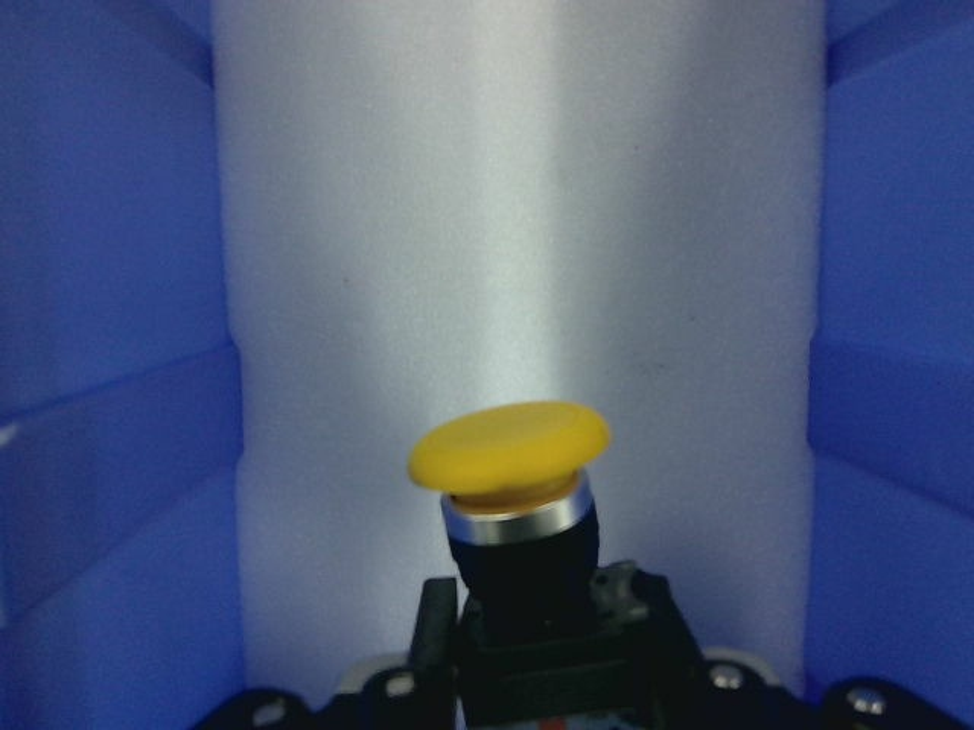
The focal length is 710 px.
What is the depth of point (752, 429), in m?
0.216
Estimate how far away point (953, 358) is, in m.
0.158
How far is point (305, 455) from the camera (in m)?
0.213
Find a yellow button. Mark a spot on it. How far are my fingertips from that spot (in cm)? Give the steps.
Where the fingertips would meet: pixel (542, 619), depth ≈ 16.0 cm
Yellow button: pixel (509, 452), depth ≈ 13.6 cm
Ahead = object depth - fingertip depth = 13.6 - 16.0 = -2.4 cm
Right of the fingertips ≈ -0.8 cm
Down from the fingertips ≈ -4.1 cm
Total distance = √(ahead² + right² + down²) = √((-2.4)² + (-0.8)² + (-4.1)²) = 4.8 cm
